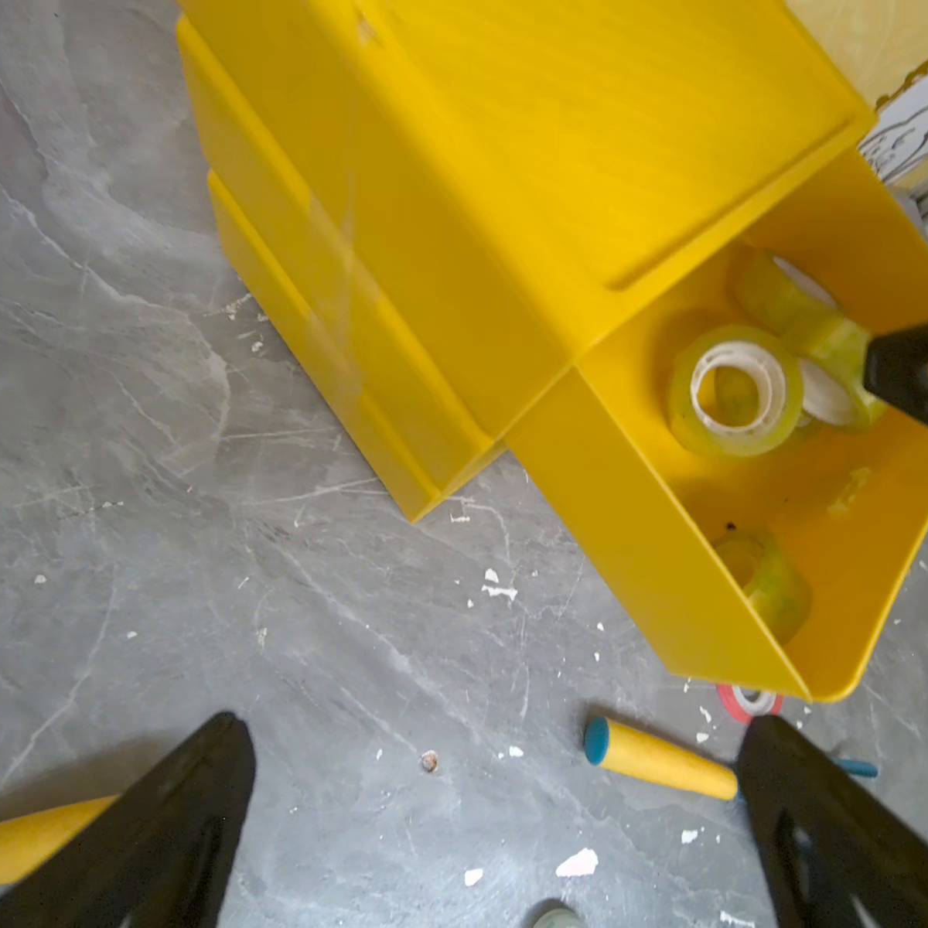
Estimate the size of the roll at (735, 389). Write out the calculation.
Actual size ≈ 4.9 cm
Edges: (735, 325), (735, 456)
Apparent size = 456 − 325 = 131 px
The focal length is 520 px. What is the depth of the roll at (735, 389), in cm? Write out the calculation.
Distance from the camera = focal length × actual size ÷ apparent size = 520 × 4.9 ÷ 131 = 19.5 cm
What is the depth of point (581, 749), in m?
0.321
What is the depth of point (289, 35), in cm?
15.1
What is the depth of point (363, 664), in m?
0.296
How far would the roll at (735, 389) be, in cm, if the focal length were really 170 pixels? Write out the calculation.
Distance from the camera = focal length × actual size ÷ apparent size = 170 × 4.9 ÷ 131 = 6.4 cm
